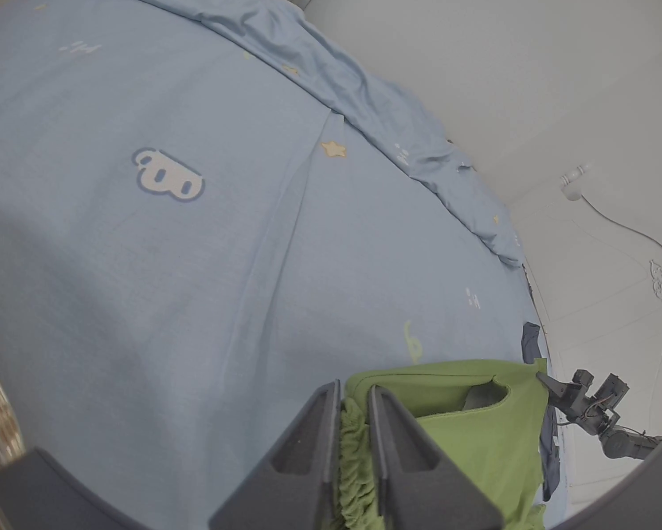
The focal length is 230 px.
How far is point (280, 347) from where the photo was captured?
0.12m

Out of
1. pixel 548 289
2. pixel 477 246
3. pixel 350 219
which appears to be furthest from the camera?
pixel 548 289

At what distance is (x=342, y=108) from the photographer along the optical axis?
1.063 ft

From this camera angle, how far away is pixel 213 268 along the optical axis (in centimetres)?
12.2

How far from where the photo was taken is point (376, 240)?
22.8cm

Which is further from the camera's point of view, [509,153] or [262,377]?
[509,153]

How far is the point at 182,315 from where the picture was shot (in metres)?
0.10

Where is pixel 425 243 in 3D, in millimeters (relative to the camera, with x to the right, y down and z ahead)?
(128, -30, 297)

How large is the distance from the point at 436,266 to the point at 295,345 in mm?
230

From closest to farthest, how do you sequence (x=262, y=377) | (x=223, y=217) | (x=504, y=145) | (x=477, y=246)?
1. (x=262, y=377)
2. (x=223, y=217)
3. (x=477, y=246)
4. (x=504, y=145)

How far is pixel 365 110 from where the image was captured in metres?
0.34

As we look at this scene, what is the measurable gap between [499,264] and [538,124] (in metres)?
1.34

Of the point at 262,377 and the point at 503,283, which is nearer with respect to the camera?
the point at 262,377

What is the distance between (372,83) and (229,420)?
0.48 m

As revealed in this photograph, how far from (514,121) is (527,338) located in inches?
56.60

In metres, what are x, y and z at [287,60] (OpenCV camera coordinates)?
(-0.076, -0.323, 0.291)

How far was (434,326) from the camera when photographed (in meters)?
0.22

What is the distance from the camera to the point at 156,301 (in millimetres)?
97

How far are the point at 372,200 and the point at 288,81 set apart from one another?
229 mm

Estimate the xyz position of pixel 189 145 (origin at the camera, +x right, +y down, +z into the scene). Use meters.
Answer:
(-0.105, -0.087, 0.145)

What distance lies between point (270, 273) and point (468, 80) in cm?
154.3

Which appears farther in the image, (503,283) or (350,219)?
(503,283)

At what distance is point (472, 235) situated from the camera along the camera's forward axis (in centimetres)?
50.3
